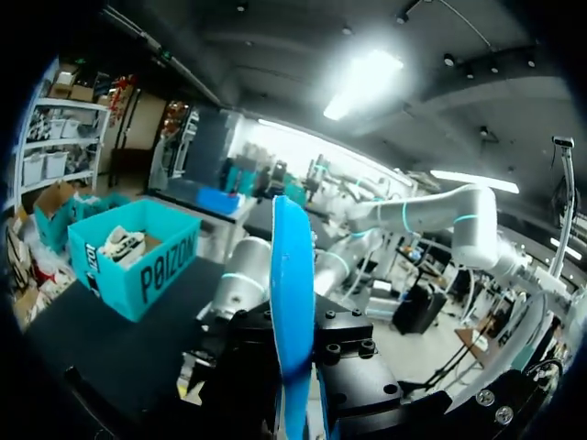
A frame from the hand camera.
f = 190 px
the surface at column 160, row 189 depth value: 1.48 meters
distance to the surface at column 151, row 122 minus distance to the surface at column 183, row 181: 1.01 meters
deeper object, the surface at column 361, row 184 vs the surface at column 196, row 154: the surface at column 196, row 154
the surface at column 229, row 246 depth from viewpoint: 1.37 meters
the surface at column 215, row 240 observed depth: 1.74 meters
